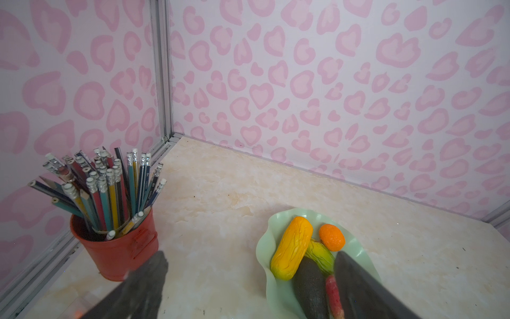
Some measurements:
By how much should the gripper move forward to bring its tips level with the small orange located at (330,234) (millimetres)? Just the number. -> 190
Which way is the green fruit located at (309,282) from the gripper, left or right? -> right
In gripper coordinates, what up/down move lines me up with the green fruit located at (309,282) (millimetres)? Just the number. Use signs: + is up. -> -220
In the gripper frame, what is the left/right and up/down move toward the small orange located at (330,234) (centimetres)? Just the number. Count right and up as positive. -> 16.5, -19.5
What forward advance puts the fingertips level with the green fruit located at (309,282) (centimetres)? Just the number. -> 11.8
